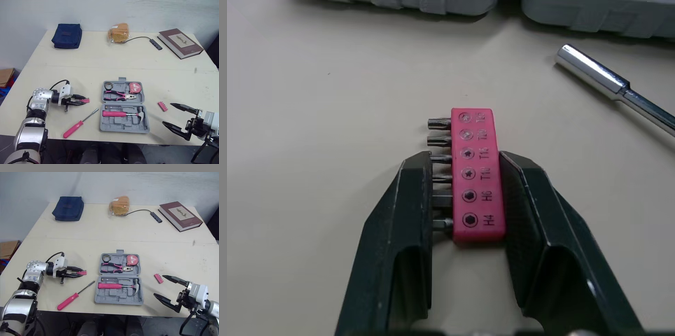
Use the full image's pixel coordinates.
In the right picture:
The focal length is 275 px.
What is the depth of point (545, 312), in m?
0.068
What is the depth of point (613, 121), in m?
0.113
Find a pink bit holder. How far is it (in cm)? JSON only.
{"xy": [476, 175], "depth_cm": 9.0}
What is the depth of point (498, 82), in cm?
11.8
